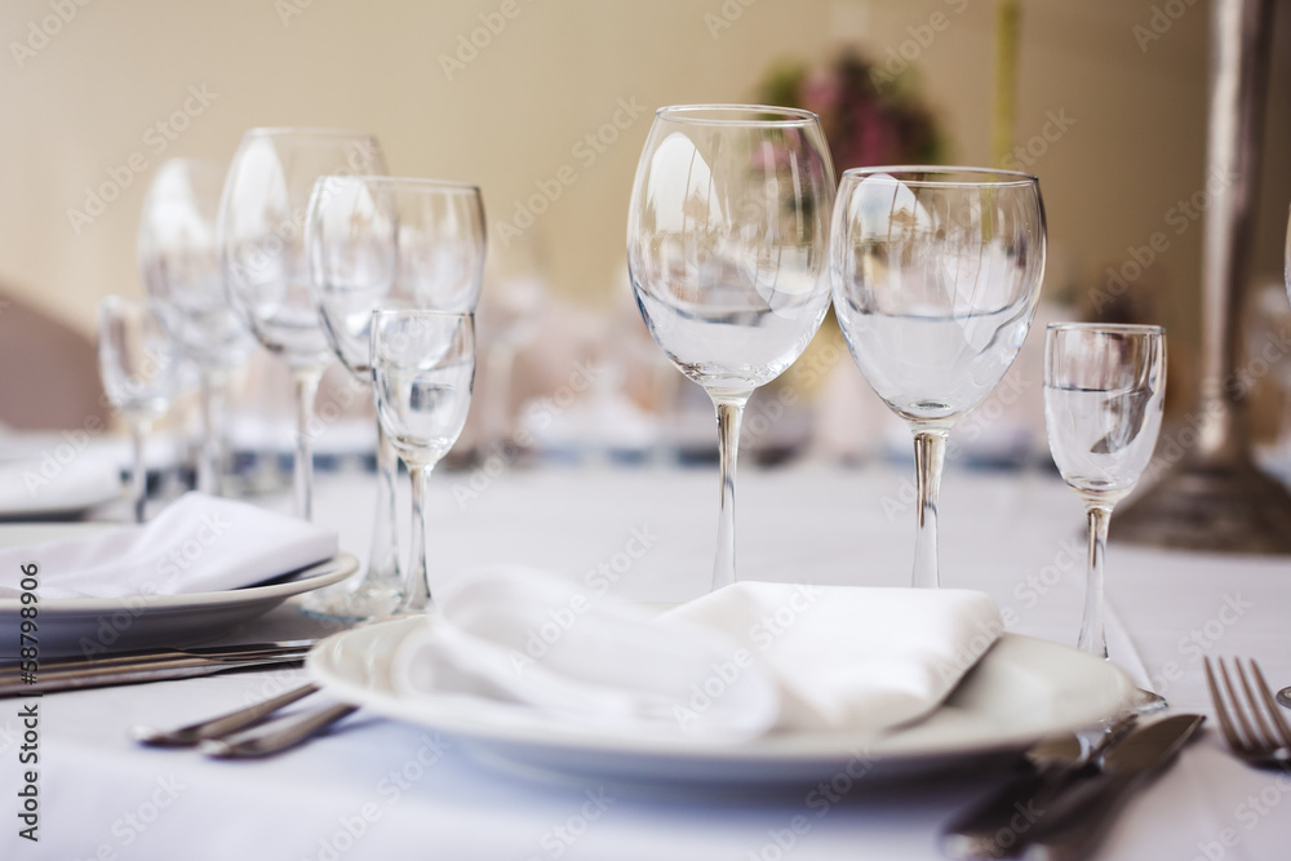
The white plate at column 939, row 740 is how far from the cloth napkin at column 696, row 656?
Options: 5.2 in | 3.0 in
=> 3.0 in
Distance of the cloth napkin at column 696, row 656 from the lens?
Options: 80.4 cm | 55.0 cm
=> 55.0 cm
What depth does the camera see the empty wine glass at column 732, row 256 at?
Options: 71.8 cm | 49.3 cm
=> 71.8 cm
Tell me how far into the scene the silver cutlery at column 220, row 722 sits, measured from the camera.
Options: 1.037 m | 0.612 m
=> 0.612 m
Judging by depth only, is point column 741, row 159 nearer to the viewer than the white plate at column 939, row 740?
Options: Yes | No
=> No
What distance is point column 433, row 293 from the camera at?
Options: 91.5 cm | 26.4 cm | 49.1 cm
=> 91.5 cm
